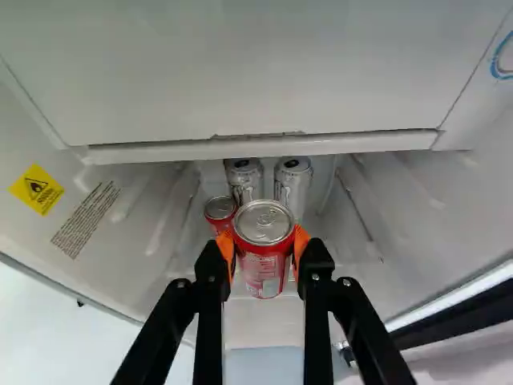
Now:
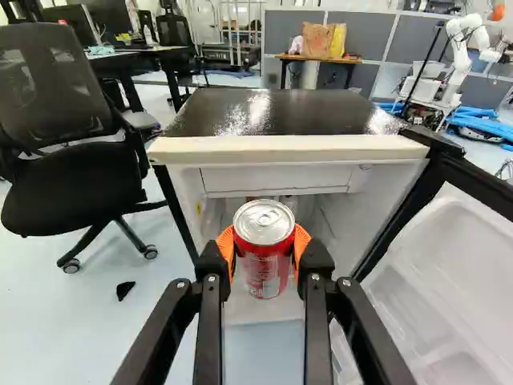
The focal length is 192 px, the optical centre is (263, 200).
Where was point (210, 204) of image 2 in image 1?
[124, 180]
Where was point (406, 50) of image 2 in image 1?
out of view
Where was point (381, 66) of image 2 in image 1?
hidden
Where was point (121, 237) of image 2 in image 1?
hidden
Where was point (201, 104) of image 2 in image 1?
out of view
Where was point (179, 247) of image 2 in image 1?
hidden
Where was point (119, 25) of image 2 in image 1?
out of view
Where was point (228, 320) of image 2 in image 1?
hidden
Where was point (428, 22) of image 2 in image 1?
out of view
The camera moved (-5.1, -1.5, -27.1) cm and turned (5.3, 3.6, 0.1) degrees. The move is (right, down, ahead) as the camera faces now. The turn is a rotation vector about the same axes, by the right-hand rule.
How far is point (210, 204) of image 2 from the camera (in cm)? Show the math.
Match in image 1: (124, 180)
Lens distortion: small
Without the rotation = (124, 180) rotated by (-5.3, -3.6, -0.1) degrees = (106, 198)
Parallax in x = 106 − 210 = -104 px
Pixels from centre = 106 − 263 = -157 px
Depth = (focal length × move right − pixels from centre × move ahead) ÷ parallax = (192 × (-5.1) − (-157) × (-27.1)) ÷ (-104) = (-979.2 − 4254.7) ÷ (-104) = -5233.9 ÷ (-104) = 50.3 cm
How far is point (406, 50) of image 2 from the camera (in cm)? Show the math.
Match in image 1: out of view, so can't triangulate
Depth by eye ≈ 237.8 cm
